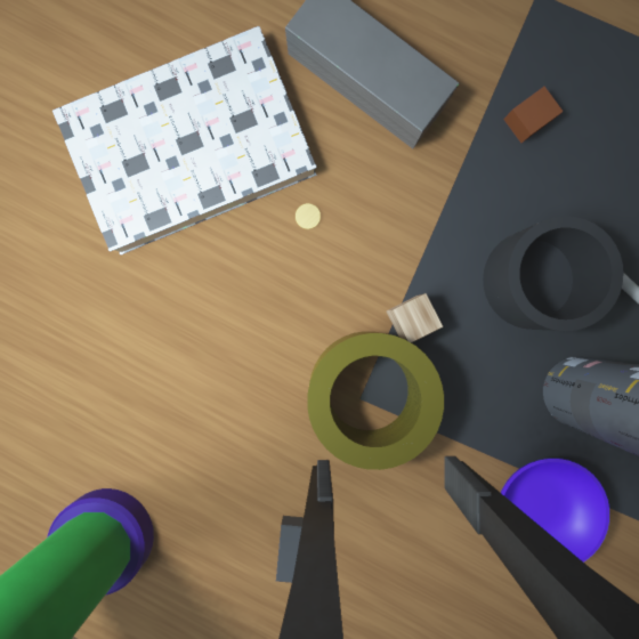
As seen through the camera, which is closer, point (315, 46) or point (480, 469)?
point (315, 46)

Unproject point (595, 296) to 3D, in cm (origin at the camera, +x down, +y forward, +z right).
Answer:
(-2.0, 32.0, 23.6)

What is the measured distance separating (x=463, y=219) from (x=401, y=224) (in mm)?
59

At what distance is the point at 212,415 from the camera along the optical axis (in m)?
0.359

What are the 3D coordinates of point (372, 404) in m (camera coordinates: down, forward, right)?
(0.081, 0.356, 0.051)

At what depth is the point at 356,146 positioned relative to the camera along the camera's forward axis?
35.8 centimetres

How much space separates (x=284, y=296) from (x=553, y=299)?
25.6cm

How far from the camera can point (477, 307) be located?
356 millimetres

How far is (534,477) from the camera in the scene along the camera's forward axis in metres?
0.352

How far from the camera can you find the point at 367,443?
31.8 centimetres

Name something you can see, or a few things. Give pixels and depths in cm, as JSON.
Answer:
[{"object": "cube", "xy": [414, 318], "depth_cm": 32.4}, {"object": "can", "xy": [596, 398], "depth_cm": 28.4}, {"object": "block", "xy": [288, 548], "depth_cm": 34.1}, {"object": "bowl", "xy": [563, 502], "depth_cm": 35.2}, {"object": "coin", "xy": [307, 216], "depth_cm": 35.6}, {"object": "book", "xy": [185, 142], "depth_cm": 33.9}]

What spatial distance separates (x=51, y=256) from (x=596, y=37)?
1.836 ft

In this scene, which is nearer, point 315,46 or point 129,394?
point 315,46

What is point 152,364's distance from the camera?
1.179 feet

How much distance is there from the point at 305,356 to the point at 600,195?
320mm

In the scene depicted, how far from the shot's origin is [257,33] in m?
0.339

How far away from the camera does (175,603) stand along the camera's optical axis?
360mm
